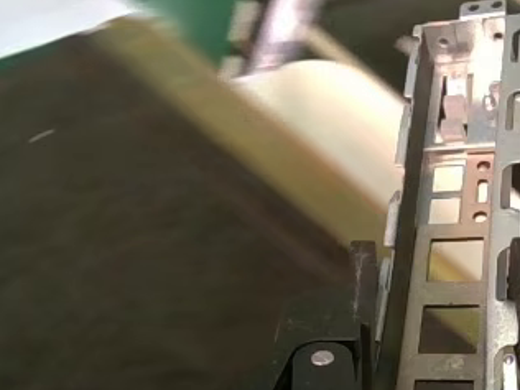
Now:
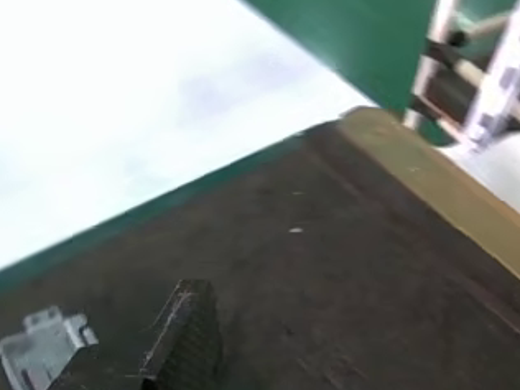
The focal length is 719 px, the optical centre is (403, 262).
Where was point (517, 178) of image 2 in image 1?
[305, 105]
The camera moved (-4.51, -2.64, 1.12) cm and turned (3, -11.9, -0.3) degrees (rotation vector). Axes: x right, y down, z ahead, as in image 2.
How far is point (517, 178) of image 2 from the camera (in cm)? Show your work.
In image 1: (305, 105)
Lens distortion: small
Without the rotation = (305, 105) rotated by (-3, 11.9, 0.3) degrees = (456, 145)
Disparity in x = 456 - 517 = -61 px
Pixels from centre = 456 - 403 = 53 px
Depth = (focal length · move right - pixels from centre · move ahead) / disparity = (719 · (-4.51) - 53 · 1.12) / (-61) = (-3242.69 - 59.36) / (-61) = -3302.05 / (-61) = 54.1 cm
